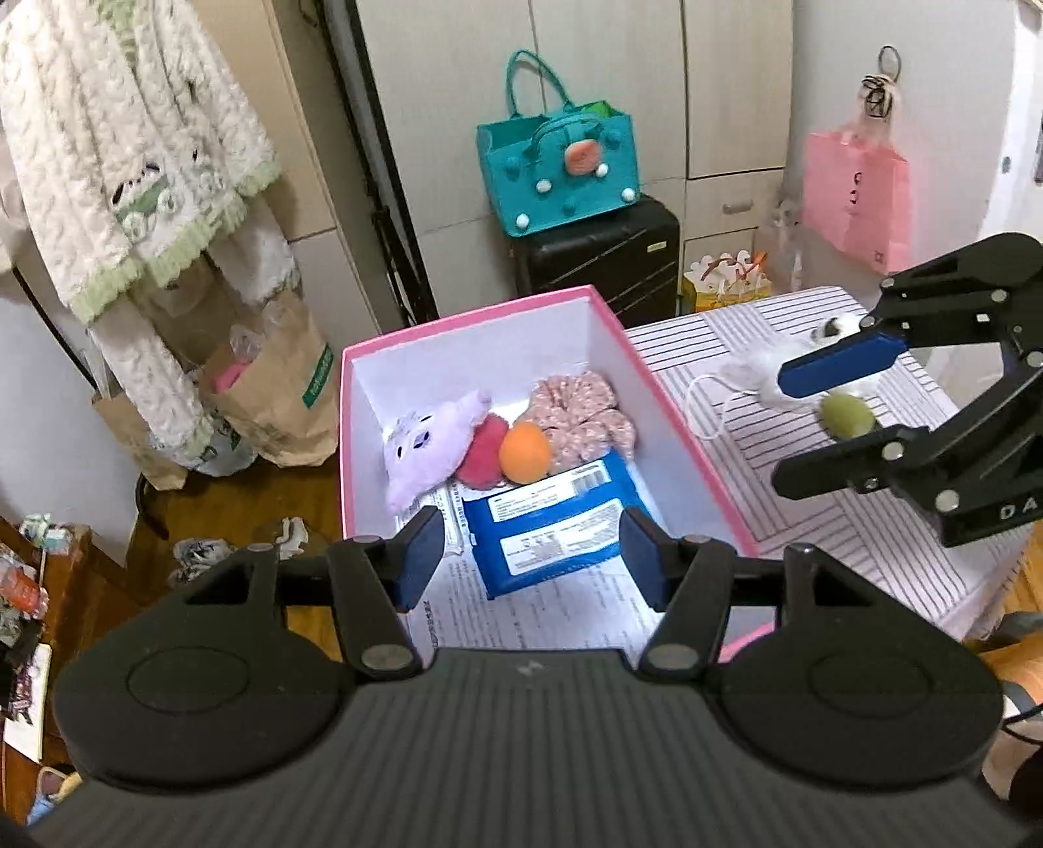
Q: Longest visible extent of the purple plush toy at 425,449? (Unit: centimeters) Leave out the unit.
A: 9.1
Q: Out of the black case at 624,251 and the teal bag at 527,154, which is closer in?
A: teal bag
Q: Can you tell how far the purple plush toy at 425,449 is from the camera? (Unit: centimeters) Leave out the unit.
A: 33.7
